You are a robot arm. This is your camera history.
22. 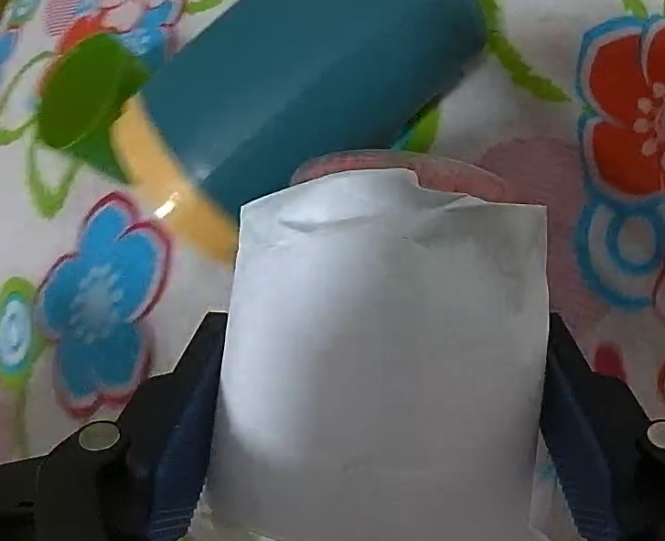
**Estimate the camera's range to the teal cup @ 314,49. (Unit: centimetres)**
14.2 cm

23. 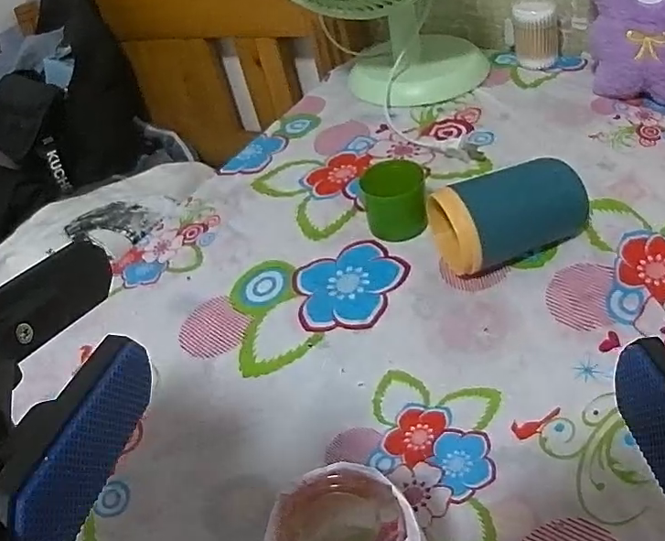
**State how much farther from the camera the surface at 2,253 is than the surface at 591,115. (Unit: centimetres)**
16.0 cm

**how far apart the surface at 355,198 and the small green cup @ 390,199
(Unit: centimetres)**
8.9 cm

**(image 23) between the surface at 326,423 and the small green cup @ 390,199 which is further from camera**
The small green cup @ 390,199

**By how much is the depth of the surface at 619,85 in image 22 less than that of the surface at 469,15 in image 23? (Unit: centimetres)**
51.4 cm

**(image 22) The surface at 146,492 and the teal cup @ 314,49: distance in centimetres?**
11.5 cm

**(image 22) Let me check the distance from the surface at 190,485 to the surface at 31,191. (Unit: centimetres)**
23.8 cm

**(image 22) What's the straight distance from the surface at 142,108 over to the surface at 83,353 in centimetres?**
12.1 cm

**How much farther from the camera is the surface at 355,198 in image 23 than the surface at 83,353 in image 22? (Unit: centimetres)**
28.0 cm

